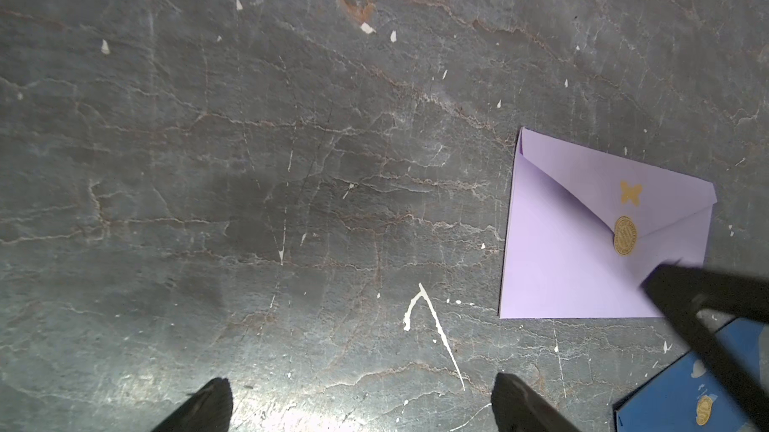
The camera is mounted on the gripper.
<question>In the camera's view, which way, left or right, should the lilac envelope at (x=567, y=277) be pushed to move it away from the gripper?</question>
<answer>right</answer>
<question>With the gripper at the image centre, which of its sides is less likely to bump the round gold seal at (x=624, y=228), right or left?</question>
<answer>left</answer>
